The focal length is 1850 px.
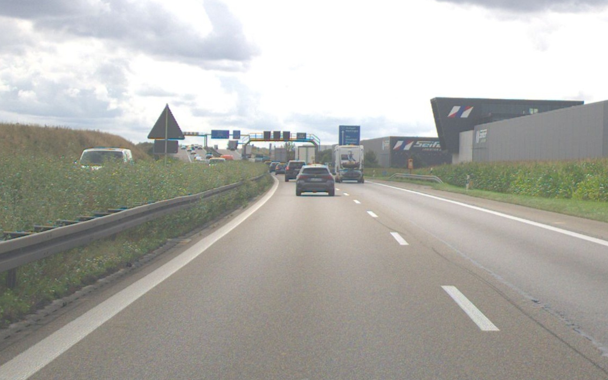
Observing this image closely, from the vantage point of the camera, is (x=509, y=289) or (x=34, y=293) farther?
(x=509, y=289)

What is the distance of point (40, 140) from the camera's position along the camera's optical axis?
99.2ft

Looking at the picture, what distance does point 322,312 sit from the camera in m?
18.8

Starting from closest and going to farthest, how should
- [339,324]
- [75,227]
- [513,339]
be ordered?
1. [513,339]
2. [339,324]
3. [75,227]

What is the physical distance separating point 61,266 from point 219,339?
4201mm

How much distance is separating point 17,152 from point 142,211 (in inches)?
92.1

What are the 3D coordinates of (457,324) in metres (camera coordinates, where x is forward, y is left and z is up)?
(17.55, -1.46, -1.27)

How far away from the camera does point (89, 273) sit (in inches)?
878

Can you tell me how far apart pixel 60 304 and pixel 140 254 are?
28.5 feet

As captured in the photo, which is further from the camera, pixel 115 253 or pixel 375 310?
pixel 115 253

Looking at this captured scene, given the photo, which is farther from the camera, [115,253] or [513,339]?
[115,253]

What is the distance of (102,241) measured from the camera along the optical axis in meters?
23.7

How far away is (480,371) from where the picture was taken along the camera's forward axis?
13567 mm

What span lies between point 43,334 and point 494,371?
4903 millimetres

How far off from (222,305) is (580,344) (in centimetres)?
499

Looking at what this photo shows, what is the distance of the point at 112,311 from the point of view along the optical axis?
18846 millimetres

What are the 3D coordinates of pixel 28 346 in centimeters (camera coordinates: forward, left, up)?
(1555, 231, -130)

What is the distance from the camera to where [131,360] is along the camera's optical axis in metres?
14.2

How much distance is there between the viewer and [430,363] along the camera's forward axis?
46.3ft

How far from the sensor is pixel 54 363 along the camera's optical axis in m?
14.1

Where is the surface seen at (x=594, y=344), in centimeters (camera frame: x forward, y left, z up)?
(1568, -247, -131)

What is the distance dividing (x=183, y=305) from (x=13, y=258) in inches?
101

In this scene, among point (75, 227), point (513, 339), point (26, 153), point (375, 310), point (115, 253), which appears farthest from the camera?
point (26, 153)
